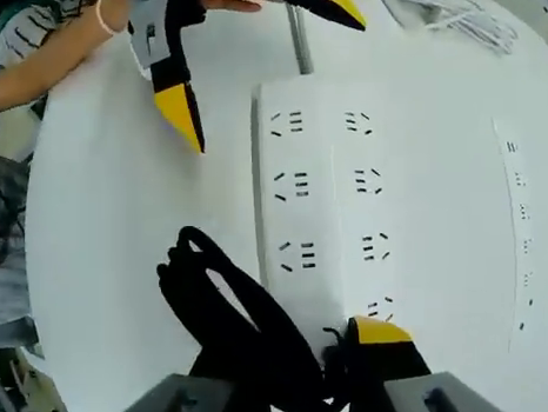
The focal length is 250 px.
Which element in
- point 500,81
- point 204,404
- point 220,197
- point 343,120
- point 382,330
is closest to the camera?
point 204,404

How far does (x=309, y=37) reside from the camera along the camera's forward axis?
0.710 ft

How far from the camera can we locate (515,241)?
18.2 centimetres

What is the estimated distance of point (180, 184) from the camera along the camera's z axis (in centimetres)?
19.3

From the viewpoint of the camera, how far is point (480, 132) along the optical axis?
20.2cm

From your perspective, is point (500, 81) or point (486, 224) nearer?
point (486, 224)

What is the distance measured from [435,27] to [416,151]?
0.218m

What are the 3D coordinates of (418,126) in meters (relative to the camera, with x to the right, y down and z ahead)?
(0.135, -0.078, 0.201)

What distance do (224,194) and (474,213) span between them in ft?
0.776

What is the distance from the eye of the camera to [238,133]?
0.654ft

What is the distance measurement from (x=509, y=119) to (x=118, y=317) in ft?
1.677

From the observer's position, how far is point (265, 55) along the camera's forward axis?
0.212 meters

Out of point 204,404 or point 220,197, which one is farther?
point 220,197

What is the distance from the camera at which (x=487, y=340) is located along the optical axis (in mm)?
166

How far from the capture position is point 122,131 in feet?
0.661

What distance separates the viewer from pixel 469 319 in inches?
6.75

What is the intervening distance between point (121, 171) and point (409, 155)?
261mm

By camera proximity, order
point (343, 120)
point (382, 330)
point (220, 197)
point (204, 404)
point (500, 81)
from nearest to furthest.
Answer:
point (204, 404) → point (382, 330) → point (343, 120) → point (220, 197) → point (500, 81)

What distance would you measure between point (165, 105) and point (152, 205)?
8.5cm

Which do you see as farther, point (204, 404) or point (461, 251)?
point (461, 251)

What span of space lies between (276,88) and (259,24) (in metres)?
0.115

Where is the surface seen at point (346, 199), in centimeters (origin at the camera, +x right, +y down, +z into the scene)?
(4.8, -0.4, 16.2)

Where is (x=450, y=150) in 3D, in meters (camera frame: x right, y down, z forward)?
(0.174, -0.058, 0.197)
